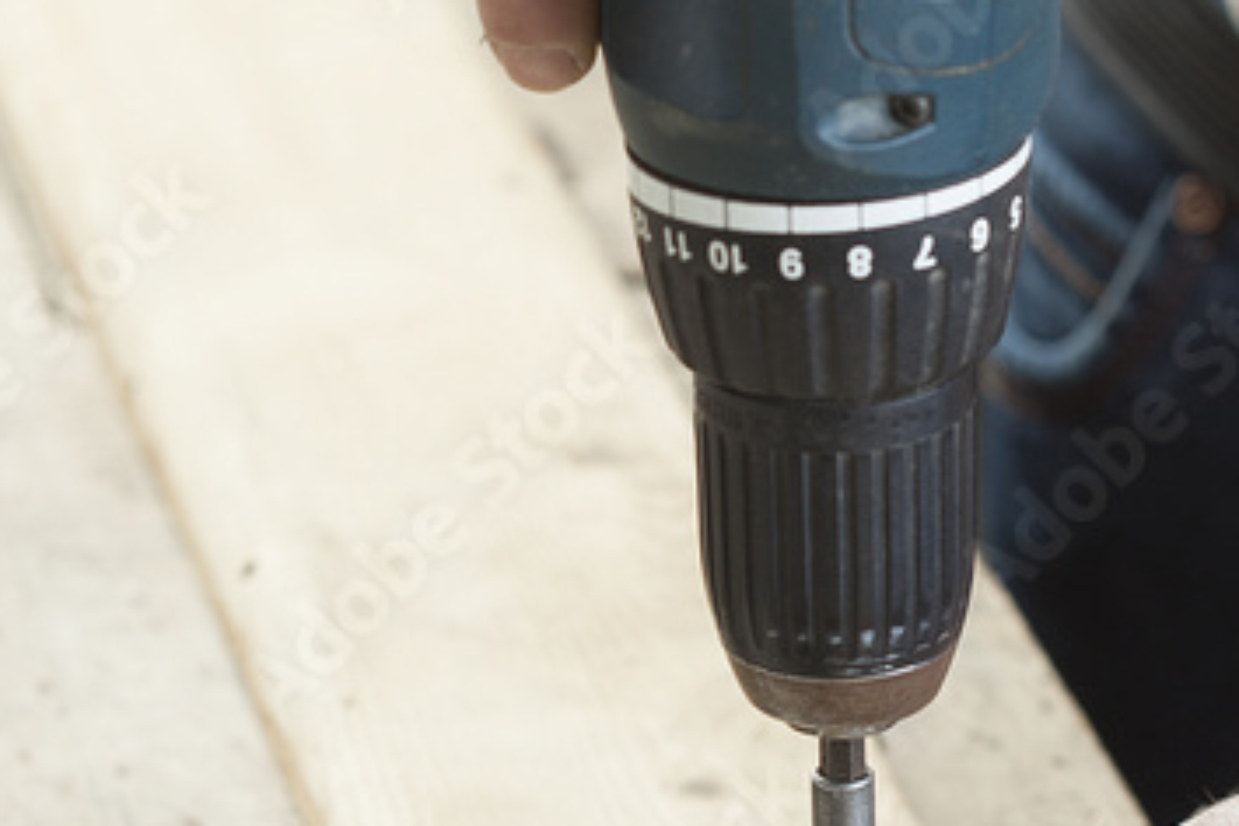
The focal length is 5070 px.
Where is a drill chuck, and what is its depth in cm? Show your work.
Location: (838, 428)
Opposite edges: (831, 204), (845, 729)
Apparent size = √((845 - 831)² + (729 - 204)²) = 525 px
Actual size ≈ 6.7 cm
Distance from the camera = focal length × actual size / apparent size = 5070 × 6.7 / 525 = 64.7 cm
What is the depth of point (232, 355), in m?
0.873
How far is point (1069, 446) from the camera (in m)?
0.957
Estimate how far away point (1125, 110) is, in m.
0.923
